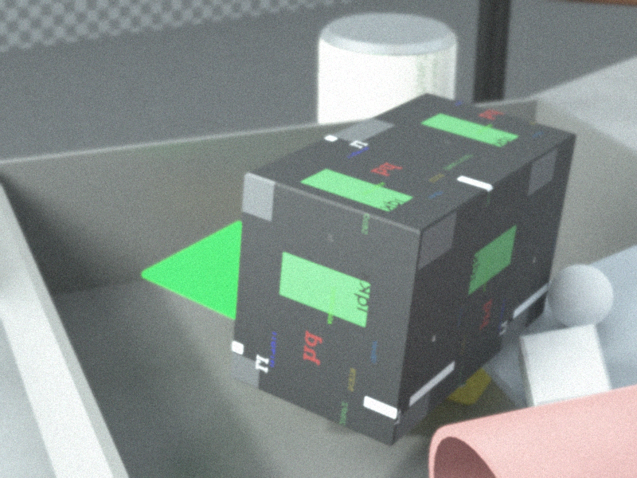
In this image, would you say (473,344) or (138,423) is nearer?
(473,344)

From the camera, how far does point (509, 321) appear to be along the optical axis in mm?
470

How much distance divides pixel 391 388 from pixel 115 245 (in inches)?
10.04

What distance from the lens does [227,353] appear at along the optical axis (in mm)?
565

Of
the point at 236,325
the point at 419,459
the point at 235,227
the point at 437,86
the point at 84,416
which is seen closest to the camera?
the point at 84,416

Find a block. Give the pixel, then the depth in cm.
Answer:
(562,365), 43.2 cm

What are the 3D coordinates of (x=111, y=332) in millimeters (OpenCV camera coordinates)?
(-97, 44, 581)

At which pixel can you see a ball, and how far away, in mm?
(580, 295), 476 mm

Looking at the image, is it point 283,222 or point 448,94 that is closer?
point 283,222

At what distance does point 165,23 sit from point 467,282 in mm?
3073

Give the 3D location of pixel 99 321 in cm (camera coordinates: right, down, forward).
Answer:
(-10.4, 3.9, 59.1)

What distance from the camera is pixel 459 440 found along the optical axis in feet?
1.192

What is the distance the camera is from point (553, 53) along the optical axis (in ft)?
10.563

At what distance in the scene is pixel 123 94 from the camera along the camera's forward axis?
286.4 cm

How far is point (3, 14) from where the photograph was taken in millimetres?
3143

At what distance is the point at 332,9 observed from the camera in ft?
11.847

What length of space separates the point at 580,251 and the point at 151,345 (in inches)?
9.31

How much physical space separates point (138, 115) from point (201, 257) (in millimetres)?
2236

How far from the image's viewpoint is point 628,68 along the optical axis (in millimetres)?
995
